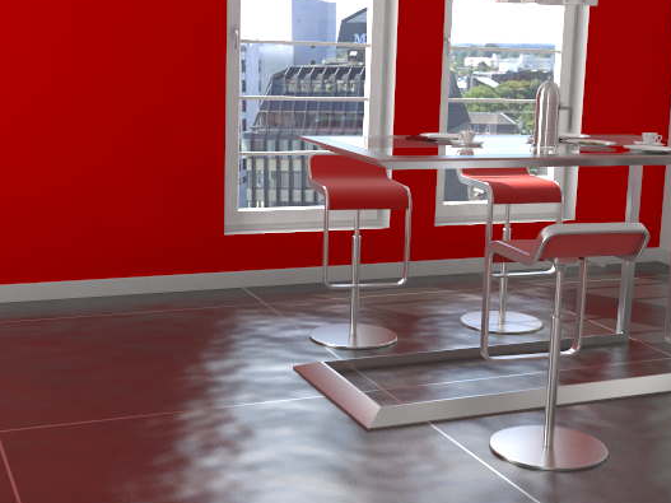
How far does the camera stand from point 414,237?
22.0 feet

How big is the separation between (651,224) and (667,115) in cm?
72

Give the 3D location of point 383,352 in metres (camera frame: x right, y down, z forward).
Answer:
(0.22, 0.46, 5.15)

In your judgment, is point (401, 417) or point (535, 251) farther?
point (401, 417)

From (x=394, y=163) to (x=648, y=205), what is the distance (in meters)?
3.79

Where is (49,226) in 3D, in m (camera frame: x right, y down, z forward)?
(-1.47, -0.13, 5.88)

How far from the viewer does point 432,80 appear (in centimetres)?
655

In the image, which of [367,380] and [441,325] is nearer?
[367,380]

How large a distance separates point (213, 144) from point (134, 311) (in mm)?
1016

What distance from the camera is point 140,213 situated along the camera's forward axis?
19.9ft

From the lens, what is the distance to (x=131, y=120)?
5.94 metres

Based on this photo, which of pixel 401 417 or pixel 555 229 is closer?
pixel 555 229

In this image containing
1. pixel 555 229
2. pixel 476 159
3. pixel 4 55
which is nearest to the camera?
pixel 555 229

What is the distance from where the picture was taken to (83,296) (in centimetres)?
600

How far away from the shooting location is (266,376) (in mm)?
4760

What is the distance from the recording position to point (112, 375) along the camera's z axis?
15.5 ft

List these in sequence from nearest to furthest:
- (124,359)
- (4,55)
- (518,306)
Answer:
(124,359) → (4,55) → (518,306)

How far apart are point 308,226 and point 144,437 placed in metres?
2.71

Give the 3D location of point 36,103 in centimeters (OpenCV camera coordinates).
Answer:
(-150, -74, 574)

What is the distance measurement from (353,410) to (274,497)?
32.1 inches

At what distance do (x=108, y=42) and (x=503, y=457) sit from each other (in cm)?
314

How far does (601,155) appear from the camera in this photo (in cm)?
432

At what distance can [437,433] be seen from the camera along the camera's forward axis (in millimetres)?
4133
